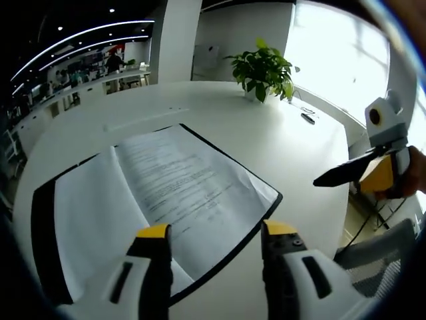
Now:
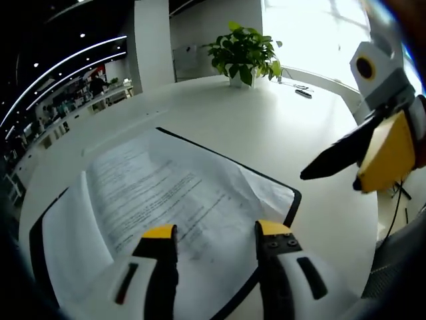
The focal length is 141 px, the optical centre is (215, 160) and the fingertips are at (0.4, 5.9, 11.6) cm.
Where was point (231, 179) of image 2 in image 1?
[239, 175]
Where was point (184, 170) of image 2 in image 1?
[205, 163]
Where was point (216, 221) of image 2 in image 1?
[226, 200]
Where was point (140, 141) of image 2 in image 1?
[168, 133]
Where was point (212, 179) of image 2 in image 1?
[225, 172]
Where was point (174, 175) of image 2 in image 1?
[198, 164]
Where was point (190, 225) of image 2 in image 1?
[208, 198]
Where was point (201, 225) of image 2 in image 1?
[216, 200]
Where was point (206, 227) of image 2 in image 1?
[219, 202]
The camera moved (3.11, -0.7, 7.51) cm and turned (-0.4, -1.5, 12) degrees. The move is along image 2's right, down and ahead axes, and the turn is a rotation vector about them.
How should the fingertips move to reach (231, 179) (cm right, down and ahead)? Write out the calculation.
In image 1: (239, 175)
Lens distortion: small
Corrected for the turn = (239, 175) rotated by (0.4, 1.5, -12) degrees = (245, 168)
Disparity in x = 245 - 231 = 14 px
Pixels from centre = 245 - 215 = 30 px
Depth = (focal length × move right - pixels from centre × move ahead) / disparity = (141 × 3.11 - 30 × 7.51) / 14 = (438.51 - 225.3) / 14 = 213.21 / 14 = 15.2 cm
Right of the camera = (x - centre x) × depth / focal length = (231 - 215) × 15.2 / 141 = 1.7 cm
Down from the camera = (y - centre y) × depth / focal length = (179 - 160) × 15.2 / 141 = 2.0 cm
From the fingertips = (right, down, depth) - fingertips = (1.7, 2.0, 15.2) - (0.4, 5.9, 11.6) = (1.3, -3.9, 3.6) cm
Between the fingers? no
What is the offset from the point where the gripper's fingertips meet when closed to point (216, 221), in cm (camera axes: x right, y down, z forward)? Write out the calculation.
In image 1: (226, 200)
Lens distortion: too large to triangulate
Depth ≈ 12.3 cm
Right of the camera ≈ 0.1 cm
Down from the camera ≈ 5.7 cm
From the fingertips = (right, down, depth) - fingertips = (0.1, 5.7, 12.3) - (0.4, 5.9, 11.6) = (-0.3, -0.2, 0.7) cm
Between the fingers? maybe
